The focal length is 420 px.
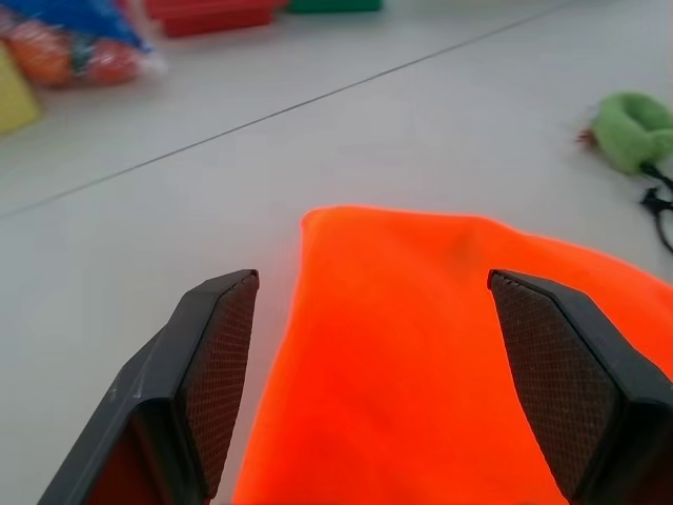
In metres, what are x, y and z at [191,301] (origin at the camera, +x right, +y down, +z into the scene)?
(-0.027, 0.009, 0.077)

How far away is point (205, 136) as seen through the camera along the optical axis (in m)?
0.264

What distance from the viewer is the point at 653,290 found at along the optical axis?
180mm

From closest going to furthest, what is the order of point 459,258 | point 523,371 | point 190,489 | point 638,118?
1. point 190,489
2. point 523,371
3. point 459,258
4. point 638,118

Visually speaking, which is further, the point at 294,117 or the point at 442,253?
the point at 294,117

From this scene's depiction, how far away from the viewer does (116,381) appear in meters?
0.062

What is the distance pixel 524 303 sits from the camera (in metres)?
0.085

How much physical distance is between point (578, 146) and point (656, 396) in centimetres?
25.5

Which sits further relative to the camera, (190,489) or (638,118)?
(638,118)

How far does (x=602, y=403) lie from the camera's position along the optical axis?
0.201ft

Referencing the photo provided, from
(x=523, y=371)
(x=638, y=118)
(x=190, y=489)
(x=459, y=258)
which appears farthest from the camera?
(x=638, y=118)

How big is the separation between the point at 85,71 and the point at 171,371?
0.312 m

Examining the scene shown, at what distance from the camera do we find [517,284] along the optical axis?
8.9cm

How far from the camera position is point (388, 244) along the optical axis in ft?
0.618

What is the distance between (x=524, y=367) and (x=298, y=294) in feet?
0.334

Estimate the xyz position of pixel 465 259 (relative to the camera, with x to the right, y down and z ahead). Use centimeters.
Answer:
(5.8, 0.3, 18.6)

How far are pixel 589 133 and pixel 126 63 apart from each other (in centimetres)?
32.8

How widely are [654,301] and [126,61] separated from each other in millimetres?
352

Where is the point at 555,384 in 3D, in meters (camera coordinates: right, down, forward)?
(0.039, 0.023, 0.073)

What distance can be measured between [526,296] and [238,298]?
2.33 inches

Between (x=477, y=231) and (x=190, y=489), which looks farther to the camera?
(x=477, y=231)

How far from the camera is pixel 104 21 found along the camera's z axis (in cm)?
28.4

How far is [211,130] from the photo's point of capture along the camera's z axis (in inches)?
10.55
